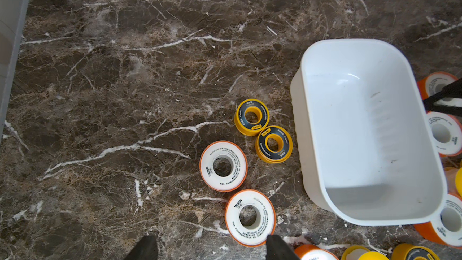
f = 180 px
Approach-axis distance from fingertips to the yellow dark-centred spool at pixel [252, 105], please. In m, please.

Depth-wise, along the approach, the yellow dark-centred spool at pixel [252, 105] lies in front of the fingers by 0.226 meters.

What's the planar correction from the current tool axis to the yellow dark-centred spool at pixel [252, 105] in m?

To point right at the yellow dark-centred spool at pixel [252, 105], I need to shift 0.069 meters to the right and 0.006 meters up.

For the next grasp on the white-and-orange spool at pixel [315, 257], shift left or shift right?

To grasp the white-and-orange spool at pixel [315, 257], the jaws have to slide right.

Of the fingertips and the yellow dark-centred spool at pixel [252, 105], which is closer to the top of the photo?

The yellow dark-centred spool at pixel [252, 105] is nearer the top of the photo than the fingertips.

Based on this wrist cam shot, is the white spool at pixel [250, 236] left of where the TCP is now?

no

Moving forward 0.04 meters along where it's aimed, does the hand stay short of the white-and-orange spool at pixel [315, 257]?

yes

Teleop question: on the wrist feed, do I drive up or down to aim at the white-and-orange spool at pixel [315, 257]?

In the wrist camera image, pointing straight at the white-and-orange spool at pixel [315, 257] requires the gripper to move down.

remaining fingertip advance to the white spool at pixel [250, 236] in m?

Ignoring sideways offset, the white spool at pixel [250, 236] is ahead of the fingertips along the tool axis by 0.103 meters.

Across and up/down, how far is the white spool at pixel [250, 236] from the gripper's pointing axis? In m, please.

To line the gripper up with the white spool at pixel [250, 236] in its own frame, it should move 0.055 meters to the right and 0.132 meters down.

